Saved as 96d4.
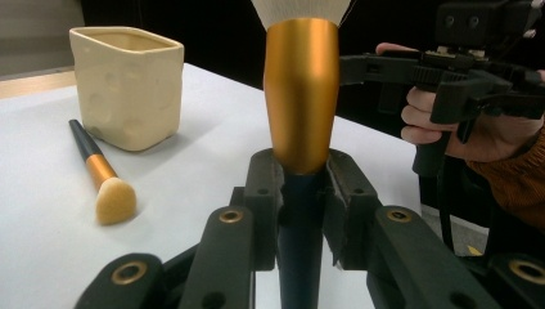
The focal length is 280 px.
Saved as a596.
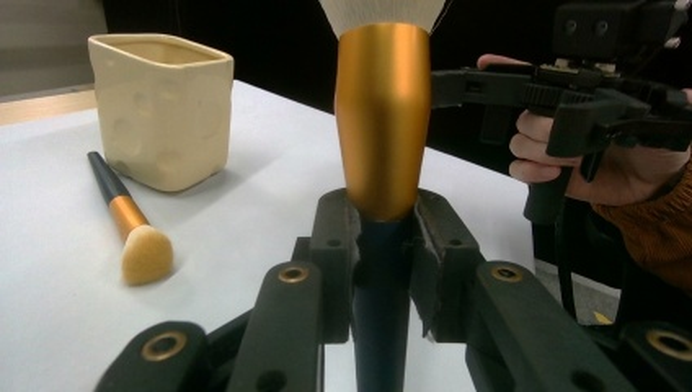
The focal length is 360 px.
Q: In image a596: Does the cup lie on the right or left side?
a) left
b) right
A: a)
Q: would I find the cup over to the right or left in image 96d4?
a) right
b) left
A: b)
